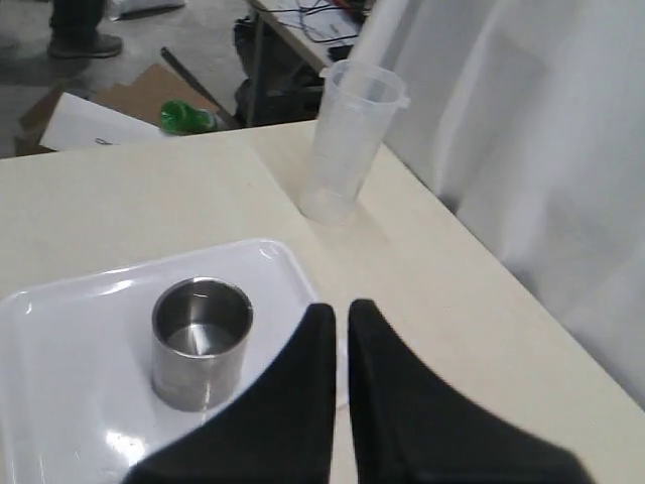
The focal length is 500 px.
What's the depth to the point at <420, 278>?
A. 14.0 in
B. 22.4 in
B
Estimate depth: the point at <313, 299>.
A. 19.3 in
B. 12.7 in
A
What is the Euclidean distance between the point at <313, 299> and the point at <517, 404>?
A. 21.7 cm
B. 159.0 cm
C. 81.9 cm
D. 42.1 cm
A
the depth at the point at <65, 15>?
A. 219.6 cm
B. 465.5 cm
A
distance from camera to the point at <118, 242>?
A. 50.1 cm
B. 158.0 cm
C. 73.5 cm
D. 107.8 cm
A
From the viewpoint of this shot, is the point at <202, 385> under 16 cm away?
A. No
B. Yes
A
